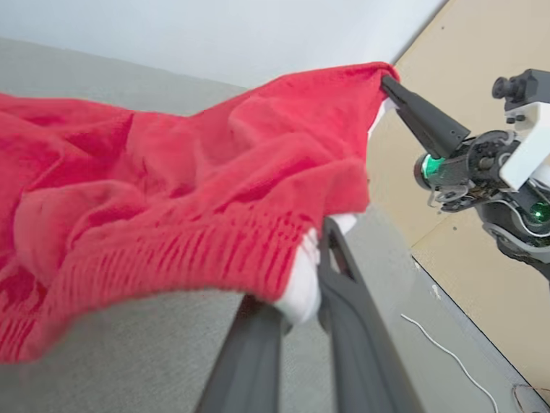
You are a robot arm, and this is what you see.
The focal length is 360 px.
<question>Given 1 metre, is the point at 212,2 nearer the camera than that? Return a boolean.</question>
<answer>True</answer>
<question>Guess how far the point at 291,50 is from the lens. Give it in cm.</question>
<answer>Approximately 94.2 centimetres.</answer>
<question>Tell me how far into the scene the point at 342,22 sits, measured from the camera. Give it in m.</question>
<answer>Approximately 0.975 metres.</answer>
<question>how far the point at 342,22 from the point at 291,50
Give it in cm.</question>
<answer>Approximately 18.4 centimetres.</answer>
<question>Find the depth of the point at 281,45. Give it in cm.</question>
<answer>Approximately 91.0 centimetres.</answer>
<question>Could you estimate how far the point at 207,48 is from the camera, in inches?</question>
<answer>Approximately 30.2 inches.</answer>
